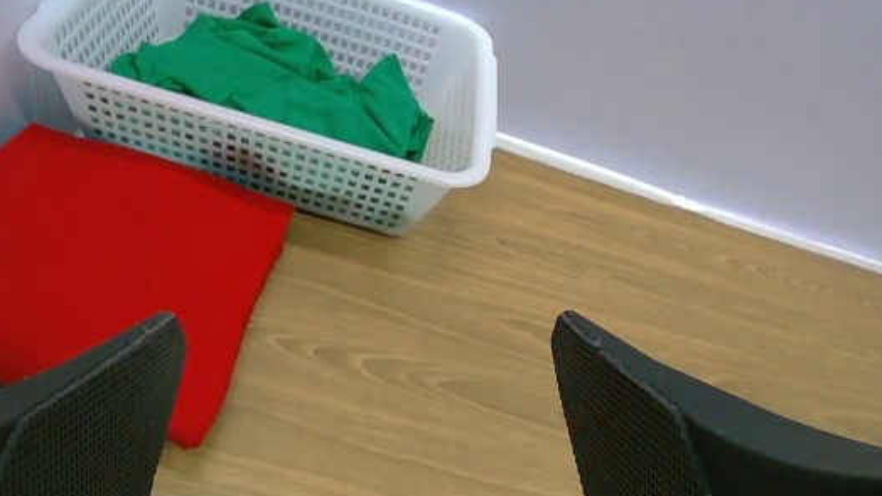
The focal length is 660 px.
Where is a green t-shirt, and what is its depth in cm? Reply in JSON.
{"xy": [279, 78], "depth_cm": 61.6}
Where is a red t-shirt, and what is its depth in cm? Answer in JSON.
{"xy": [59, 255], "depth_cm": 40.4}
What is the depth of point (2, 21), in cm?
45.7
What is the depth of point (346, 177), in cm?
48.6
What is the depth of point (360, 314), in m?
0.50
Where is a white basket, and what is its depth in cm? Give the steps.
Pixel: (459, 154)
Endpoints: (40, 2), (493, 147)
Apparent span = sqrt((493 - 40)**2 + (147 - 2)**2) = 476 px
Real span ~ 35.5 cm
Depth = focal length * real span / apparent span = 660 * 35.5 / 476 = 49.2 cm
